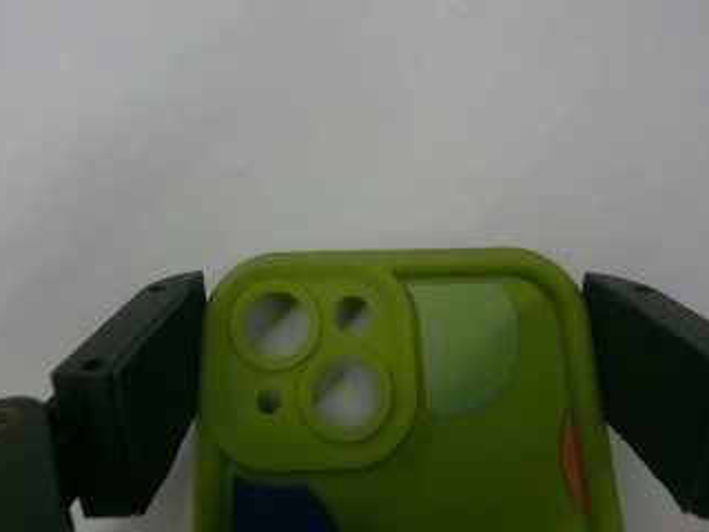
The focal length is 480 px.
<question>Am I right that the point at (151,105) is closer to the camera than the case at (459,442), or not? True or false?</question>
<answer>False</answer>
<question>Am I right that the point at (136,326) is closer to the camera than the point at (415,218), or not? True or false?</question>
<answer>True</answer>
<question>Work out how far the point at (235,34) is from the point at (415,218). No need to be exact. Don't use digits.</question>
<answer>Seven centimetres</answer>
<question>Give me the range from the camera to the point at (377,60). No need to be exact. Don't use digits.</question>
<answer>Thirteen centimetres</answer>
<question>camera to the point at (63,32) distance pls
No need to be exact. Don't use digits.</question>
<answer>Thirteen centimetres</answer>
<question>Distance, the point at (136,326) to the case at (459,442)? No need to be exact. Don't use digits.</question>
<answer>Six centimetres</answer>
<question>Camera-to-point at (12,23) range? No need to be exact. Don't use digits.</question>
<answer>Thirteen centimetres</answer>
